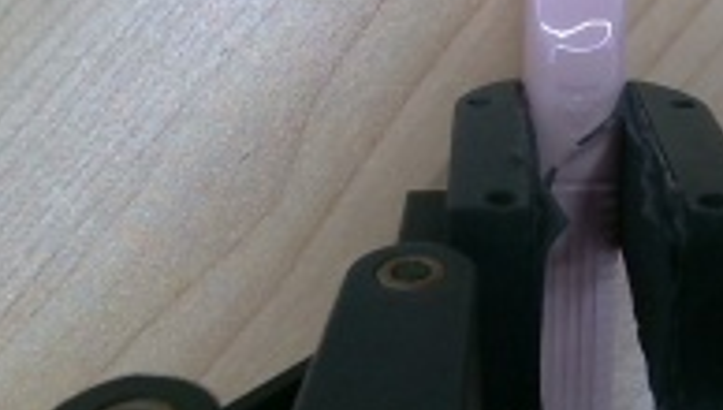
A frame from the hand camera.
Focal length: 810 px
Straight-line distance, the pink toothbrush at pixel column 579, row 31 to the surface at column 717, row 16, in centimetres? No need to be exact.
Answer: 3 centimetres
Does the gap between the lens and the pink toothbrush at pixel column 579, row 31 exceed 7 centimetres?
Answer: yes
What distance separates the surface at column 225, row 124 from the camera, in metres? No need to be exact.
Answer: 0.13 metres
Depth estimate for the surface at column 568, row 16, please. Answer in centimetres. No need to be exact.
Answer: 10 centimetres
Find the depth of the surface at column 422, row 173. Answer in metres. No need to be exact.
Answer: 0.13 metres
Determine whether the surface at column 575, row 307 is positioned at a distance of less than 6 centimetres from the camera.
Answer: no
